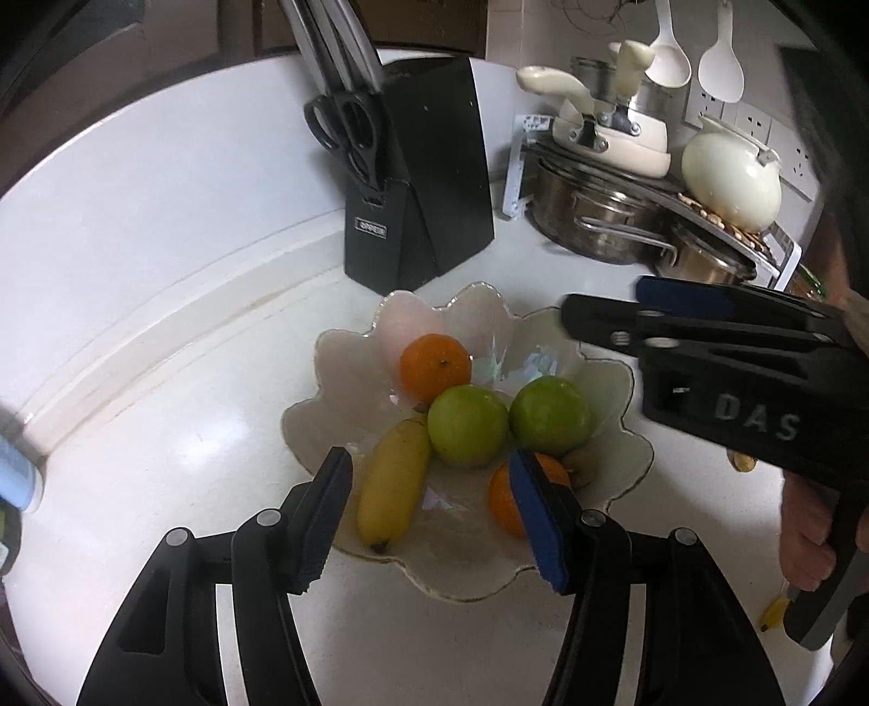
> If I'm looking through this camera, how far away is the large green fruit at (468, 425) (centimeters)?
17.7
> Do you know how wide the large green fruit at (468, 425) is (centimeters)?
4.5
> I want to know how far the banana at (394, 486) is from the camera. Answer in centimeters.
15.6
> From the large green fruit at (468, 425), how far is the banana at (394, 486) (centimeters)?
5.2
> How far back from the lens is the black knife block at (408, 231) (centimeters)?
27.0
